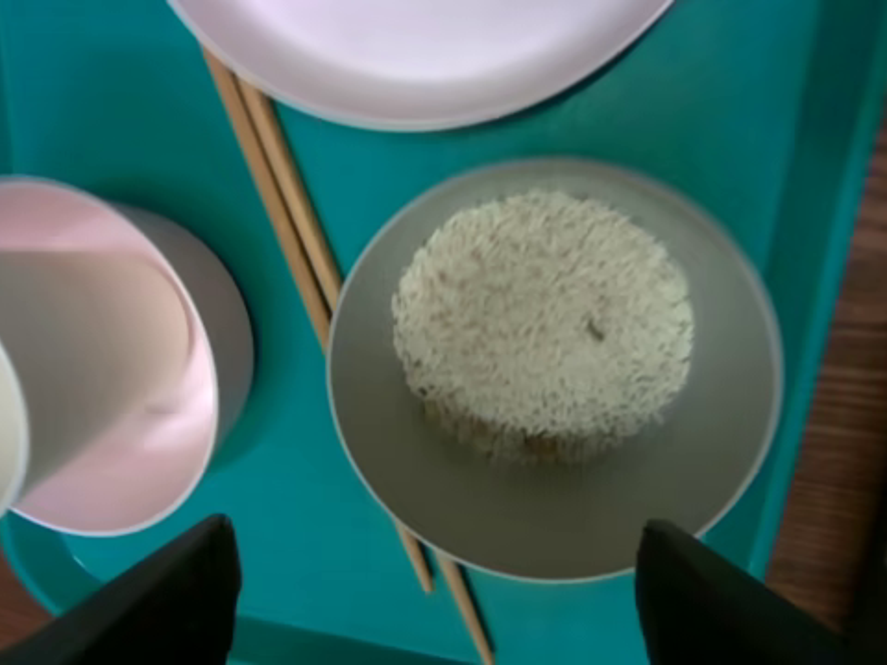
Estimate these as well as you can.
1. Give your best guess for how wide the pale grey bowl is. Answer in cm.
I'd say 12.6 cm.
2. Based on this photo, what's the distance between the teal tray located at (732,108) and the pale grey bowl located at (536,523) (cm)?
14.2 cm
